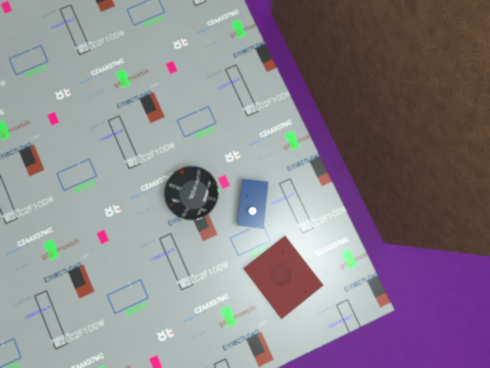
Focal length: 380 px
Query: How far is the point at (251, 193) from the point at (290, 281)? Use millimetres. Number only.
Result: 224
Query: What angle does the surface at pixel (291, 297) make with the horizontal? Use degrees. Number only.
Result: 0
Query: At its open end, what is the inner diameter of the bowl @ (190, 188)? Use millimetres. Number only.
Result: 120
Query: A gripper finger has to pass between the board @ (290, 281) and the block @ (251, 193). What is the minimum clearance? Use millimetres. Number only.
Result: 46
